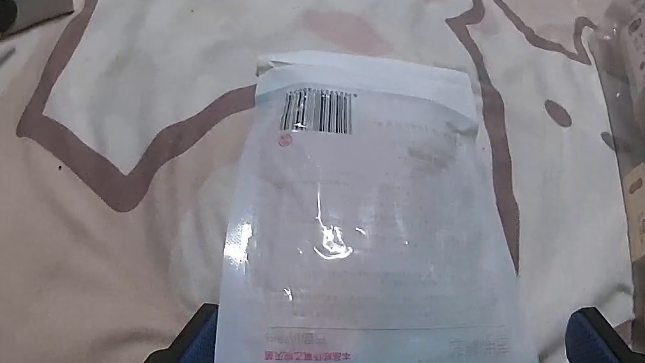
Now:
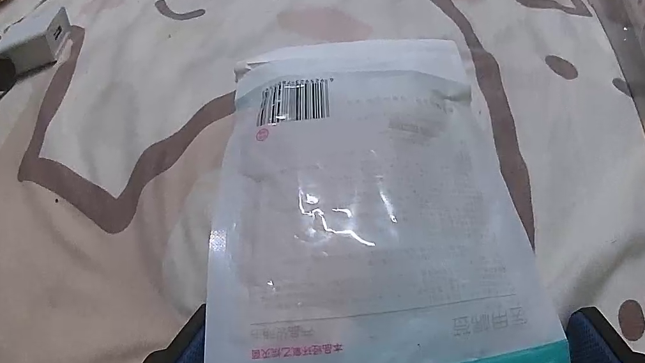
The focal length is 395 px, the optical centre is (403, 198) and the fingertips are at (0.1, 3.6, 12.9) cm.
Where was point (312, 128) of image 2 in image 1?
[335, 142]
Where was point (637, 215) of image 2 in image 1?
[606, 264]
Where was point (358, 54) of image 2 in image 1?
[382, 73]
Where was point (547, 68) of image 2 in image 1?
[545, 113]
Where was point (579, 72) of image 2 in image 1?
[573, 121]
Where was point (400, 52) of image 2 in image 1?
[421, 78]
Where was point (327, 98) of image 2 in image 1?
[350, 114]
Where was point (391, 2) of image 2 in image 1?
[412, 20]
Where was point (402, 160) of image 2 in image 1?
[417, 188]
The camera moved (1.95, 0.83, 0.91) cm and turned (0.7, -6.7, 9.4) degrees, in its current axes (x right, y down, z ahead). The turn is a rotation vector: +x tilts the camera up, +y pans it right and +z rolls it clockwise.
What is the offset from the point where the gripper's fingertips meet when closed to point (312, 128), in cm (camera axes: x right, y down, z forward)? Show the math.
Match in image 1: (335, 142)
Lens distortion: small
With the camera's turn undone = (335, 142) rotated by (-0.7, 6.7, -9.4) degrees = (374, 156)
Shift in x = 374 - 312 = 62 px
Pixels from centre = 374 - 403 = -29 px
Depth = (focal length * move right - pixels from centre * move ahead) / shift = (395 * 1.95 - (-29) * 0.91) / 62 = (770.25 - (-26.39)) / 62 = 796.64 / 62 = 12.8 cm
Right of the camera = (x - centre x) * depth / focal length = (312 - 403) * 12.8 / 395 = -2.9 cm
Down from the camera = (y - centre y) * depth / focal length = (128 - 198) * 12.8 / 395 = -2.3 cm
From the fingertips = (right, down, depth) - fingertips = (-2.9, -2.3, 12.8) - (0.1, 3.6, 12.9) = (-3.0, -5.9, -0.1) cm
Between the fingers? no
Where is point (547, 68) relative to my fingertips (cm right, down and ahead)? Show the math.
Match in image 1: (545, 113)
Lens distortion: too large to triangulate
Depth ≈ 18.7 cm
Right of the camera ≈ 7.5 cm
Down from the camera ≈ -6.7 cm
From the fingertips = (right, down, depth) - fingertips = (7.5, -6.7, 18.7) - (0.1, 3.6, 12.9) = (7.4, -10.3, 5.8) cm
Between the fingers? no
